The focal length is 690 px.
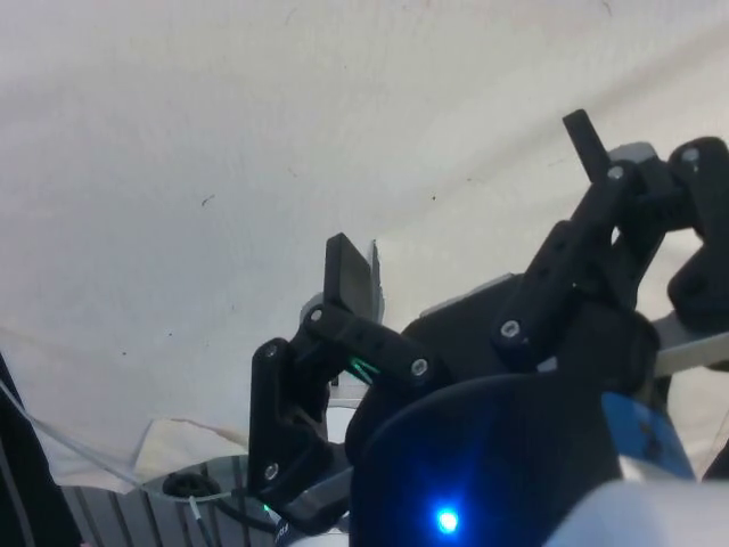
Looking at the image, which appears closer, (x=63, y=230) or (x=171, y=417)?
(x=63, y=230)

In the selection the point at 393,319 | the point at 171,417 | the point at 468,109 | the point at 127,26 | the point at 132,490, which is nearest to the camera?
the point at 127,26

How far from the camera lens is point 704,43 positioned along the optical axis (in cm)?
52.4

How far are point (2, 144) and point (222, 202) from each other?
177 mm

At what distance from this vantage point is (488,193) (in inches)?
23.81

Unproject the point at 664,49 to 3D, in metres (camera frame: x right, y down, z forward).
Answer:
(0.224, -0.178, 0.527)

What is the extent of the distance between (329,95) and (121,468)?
1.797 ft

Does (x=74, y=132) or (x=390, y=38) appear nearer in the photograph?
(x=390, y=38)

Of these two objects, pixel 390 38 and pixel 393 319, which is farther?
pixel 393 319

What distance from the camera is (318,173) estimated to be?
0.589 meters

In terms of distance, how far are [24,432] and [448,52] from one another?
0.634 m

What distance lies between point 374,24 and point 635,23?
0.192 m

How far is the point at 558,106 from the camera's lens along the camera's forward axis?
55.4cm

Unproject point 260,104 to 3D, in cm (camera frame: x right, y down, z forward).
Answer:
(-8.4, -14.3, 54.7)

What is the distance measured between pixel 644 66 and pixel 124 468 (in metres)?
0.709

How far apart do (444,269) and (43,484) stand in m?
0.580

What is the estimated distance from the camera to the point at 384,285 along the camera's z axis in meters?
0.667

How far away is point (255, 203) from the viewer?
1.989 ft

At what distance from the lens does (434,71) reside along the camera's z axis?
53.3 cm

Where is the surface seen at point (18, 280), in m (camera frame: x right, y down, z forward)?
(-0.327, -0.004, 0.657)

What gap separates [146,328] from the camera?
0.701 m

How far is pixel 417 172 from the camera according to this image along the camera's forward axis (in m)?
0.590

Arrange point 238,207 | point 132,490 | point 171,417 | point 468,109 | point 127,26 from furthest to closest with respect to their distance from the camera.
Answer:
point 132,490 > point 171,417 > point 238,207 > point 468,109 > point 127,26
